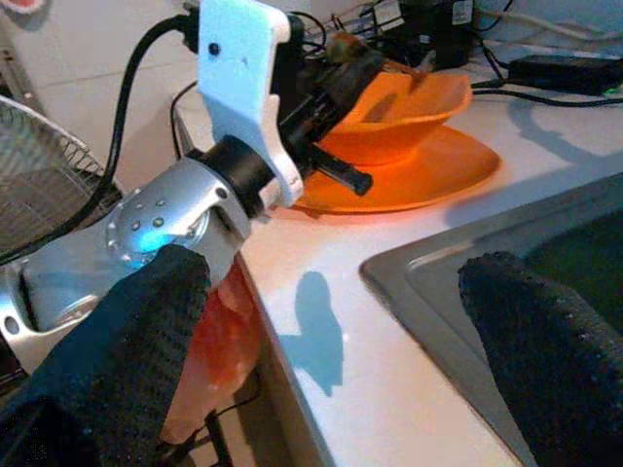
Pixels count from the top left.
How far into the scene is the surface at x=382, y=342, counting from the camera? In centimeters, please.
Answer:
Around 21 centimeters.
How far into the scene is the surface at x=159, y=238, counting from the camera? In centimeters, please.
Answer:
Around 19 centimeters.
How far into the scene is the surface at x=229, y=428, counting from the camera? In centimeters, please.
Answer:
Around 90 centimeters.
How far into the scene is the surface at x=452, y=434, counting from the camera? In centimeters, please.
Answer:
Around 16 centimeters.
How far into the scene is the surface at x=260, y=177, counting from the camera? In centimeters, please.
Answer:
Around 21 centimeters.
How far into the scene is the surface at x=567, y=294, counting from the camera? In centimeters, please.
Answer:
Around 7 centimeters.
